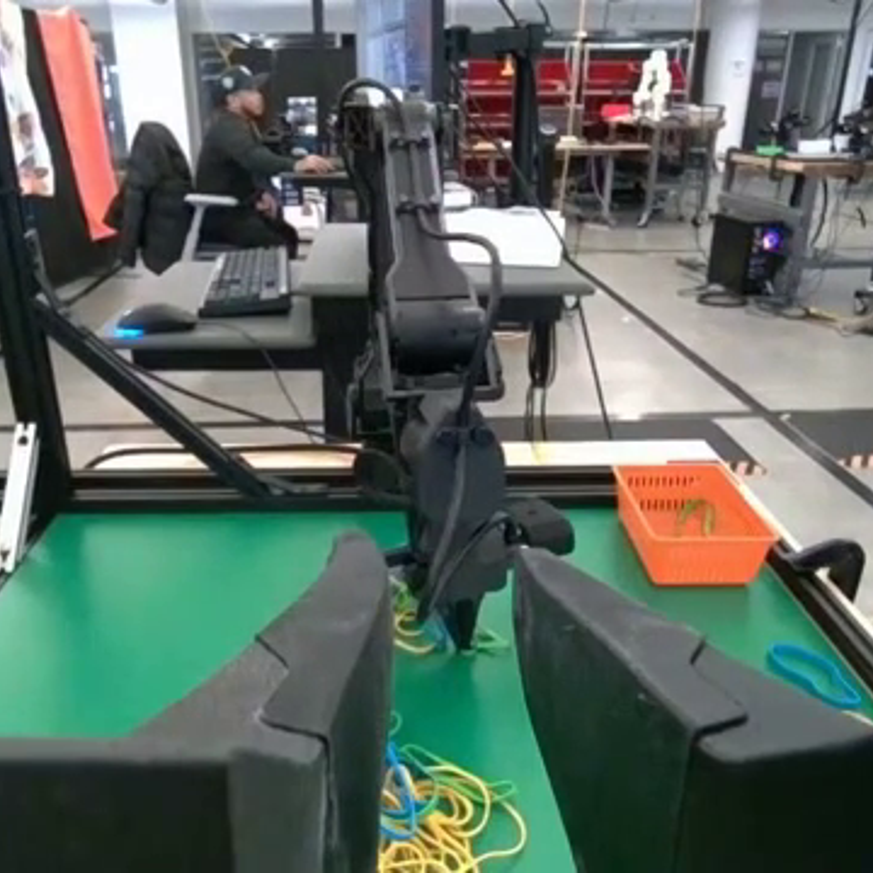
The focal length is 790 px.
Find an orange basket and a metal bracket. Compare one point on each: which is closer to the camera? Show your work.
Orange basket: at (692, 556), depth ≈ 69.1 cm
Metal bracket: at (23, 444), depth ≈ 78.2 cm
Compare the depths: 69.1 < 78.2
Closer to the camera: orange basket
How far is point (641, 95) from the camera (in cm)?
478.5
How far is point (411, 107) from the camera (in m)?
0.611
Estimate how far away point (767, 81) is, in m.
4.830
